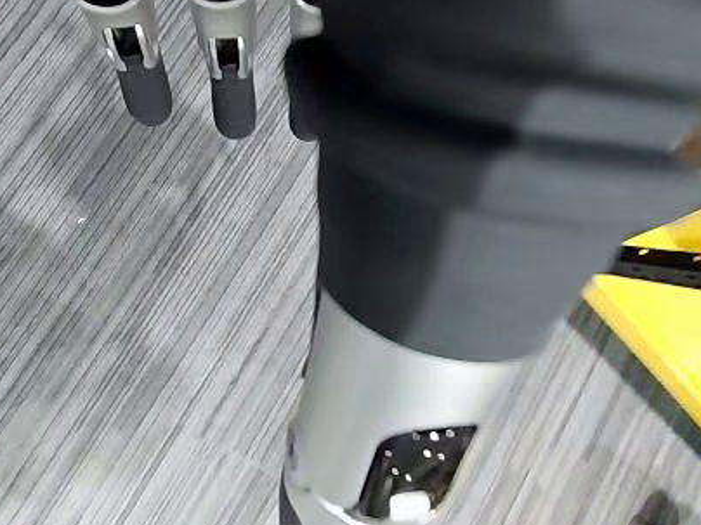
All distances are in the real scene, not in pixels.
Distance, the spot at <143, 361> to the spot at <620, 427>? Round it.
91 cm
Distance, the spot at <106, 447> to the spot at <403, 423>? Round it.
60 cm
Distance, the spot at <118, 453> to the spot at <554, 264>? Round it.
65 cm
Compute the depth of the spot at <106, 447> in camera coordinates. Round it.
60 cm
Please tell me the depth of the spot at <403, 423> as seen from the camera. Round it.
11 cm
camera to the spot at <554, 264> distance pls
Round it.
8 cm
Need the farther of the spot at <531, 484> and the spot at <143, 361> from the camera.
the spot at <531, 484>
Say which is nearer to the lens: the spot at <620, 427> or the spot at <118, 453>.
the spot at <118, 453>
